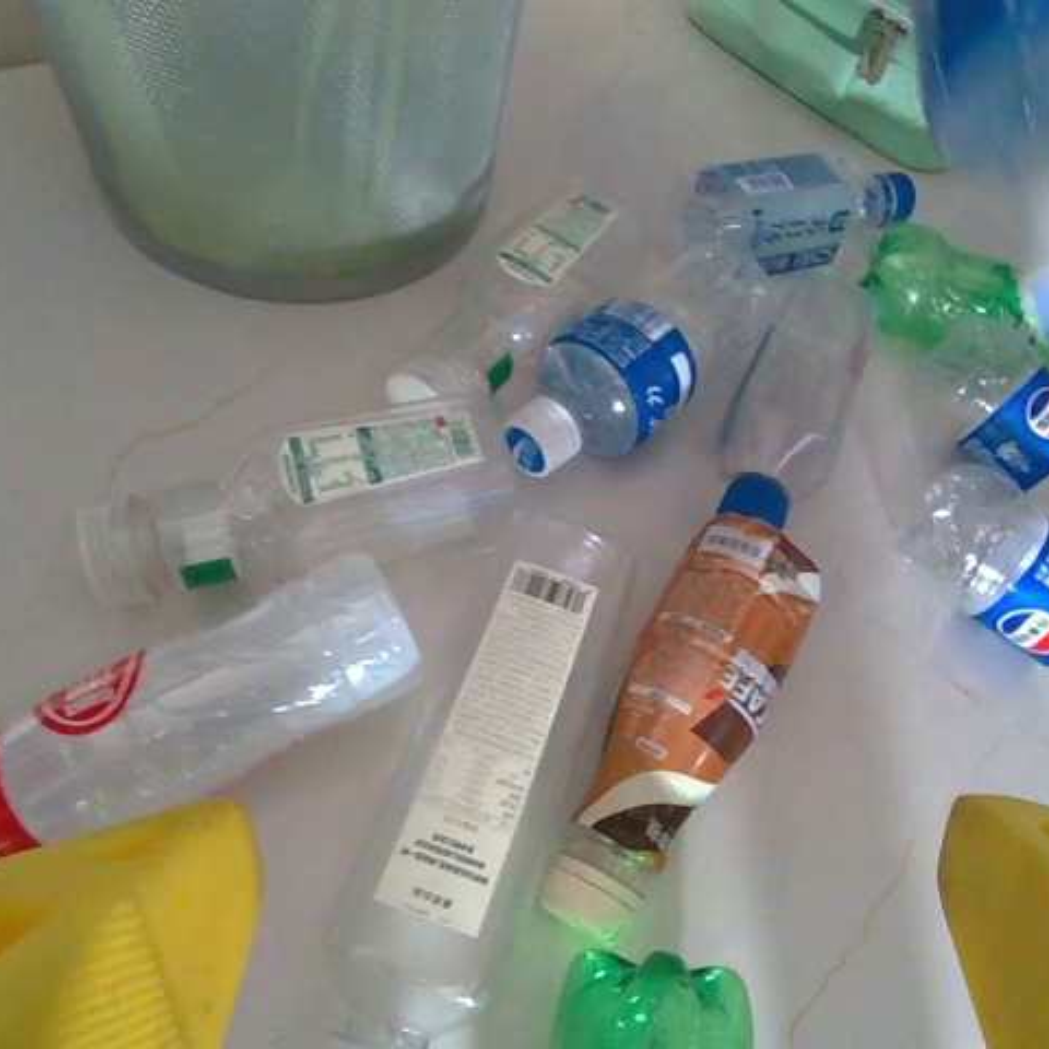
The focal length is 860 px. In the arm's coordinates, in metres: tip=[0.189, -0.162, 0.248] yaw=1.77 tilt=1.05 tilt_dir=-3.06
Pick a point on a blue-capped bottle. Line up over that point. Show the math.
Blue-capped bottle: at (617, 372)
Spot straight below the gripper: (471, 1002)
Offset right in the picture: about 0.045 m
Offset up in the picture: about 0.242 m
Picture right, in the arm's axes = (cos(yaw), sin(yaw)) = (cos(1.77), sin(1.77)) = (-0.198, 0.980)
Picture up, in the arm's axes = (-sin(yaw), cos(yaw)) = (-0.980, -0.198)
Move = offset right * picture right + offset up * picture up = 0.045 * (-0.198, 0.980) + 0.242 * (-0.980, -0.198) = (-0.246, -0.004) m
Goal = tip + move = (0.189, -0.162) + (-0.246, -0.004) = (-0.057, -0.166) m
Length of the move = sqrt((-0.246)^2 + (-0.004)^2) = 0.246 m
Lined up before the move (within 0.02 m)? 0.246 >= 0.02, so no
